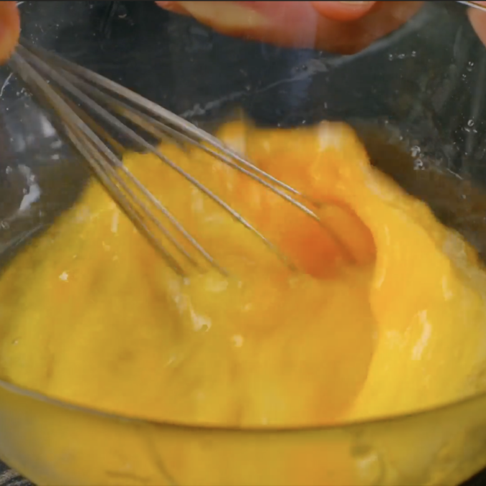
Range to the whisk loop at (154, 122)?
From where the picture was taken, the whisk loop at (154, 122) is about 34.4 cm away.
